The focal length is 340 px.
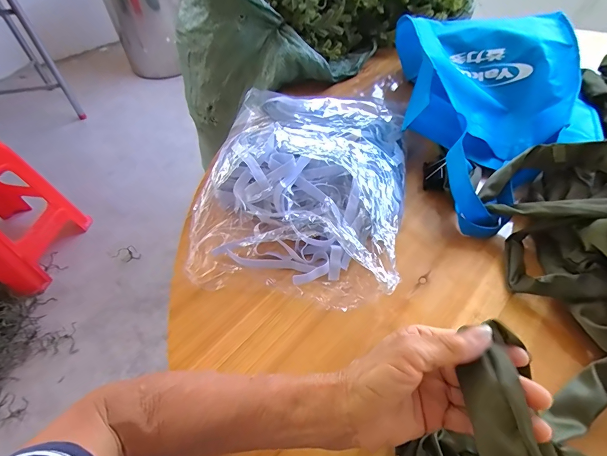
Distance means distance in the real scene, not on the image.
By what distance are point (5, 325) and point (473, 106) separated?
149.9 cm

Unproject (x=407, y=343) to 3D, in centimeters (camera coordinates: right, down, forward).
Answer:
(6.7, 7.4, 22.0)

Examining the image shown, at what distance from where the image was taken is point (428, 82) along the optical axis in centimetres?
44.8

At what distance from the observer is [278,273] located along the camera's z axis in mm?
391

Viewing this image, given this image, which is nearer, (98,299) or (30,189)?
(98,299)

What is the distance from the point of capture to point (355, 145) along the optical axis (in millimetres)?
431

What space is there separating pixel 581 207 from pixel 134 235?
4.598ft

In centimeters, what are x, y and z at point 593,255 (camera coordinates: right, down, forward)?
(29.6, 2.8, 35.2)

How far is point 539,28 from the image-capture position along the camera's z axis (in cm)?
55.6

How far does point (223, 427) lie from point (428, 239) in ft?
1.018

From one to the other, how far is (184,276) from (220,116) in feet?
1.450

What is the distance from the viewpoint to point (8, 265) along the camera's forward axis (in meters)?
1.199

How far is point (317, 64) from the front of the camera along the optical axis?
603mm

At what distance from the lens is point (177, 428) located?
0.248 metres

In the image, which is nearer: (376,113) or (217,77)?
(376,113)

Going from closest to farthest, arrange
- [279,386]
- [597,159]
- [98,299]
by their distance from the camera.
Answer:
[279,386]
[597,159]
[98,299]

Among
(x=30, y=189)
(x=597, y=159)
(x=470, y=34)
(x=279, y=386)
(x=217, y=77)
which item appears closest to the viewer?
(x=279, y=386)

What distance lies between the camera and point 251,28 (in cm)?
61.9

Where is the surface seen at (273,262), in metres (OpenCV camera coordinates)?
(-0.035, 0.040, 0.398)

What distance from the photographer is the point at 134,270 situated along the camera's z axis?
130.9 centimetres

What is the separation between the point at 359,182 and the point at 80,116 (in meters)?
2.259

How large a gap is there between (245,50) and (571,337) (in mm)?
649

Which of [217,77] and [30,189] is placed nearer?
[217,77]
